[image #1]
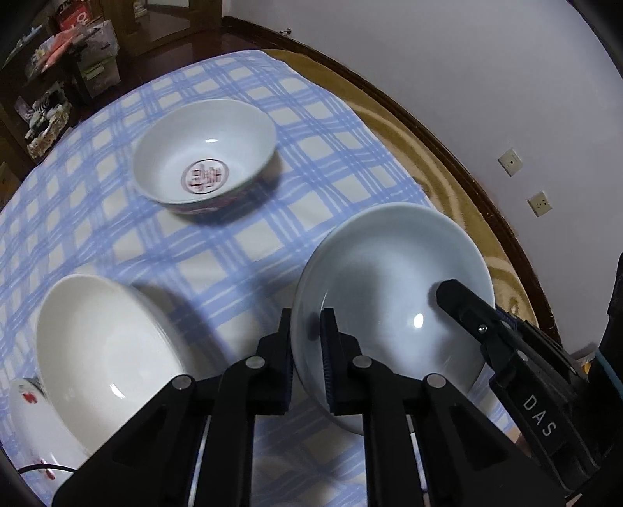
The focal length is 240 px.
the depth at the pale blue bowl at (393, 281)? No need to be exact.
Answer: 0.14 meters.
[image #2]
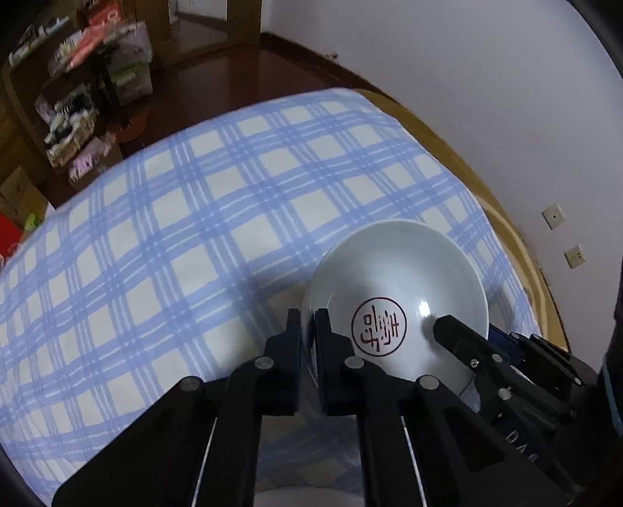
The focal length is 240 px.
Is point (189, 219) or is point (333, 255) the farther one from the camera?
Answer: Point (189, 219).
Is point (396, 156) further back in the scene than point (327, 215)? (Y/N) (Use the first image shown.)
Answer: Y.
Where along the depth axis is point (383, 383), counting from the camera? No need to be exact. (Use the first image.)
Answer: 0.07 meters.
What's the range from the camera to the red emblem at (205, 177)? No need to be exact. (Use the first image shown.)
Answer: 0.19 meters.
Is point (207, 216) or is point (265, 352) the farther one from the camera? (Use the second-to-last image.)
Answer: Point (207, 216).
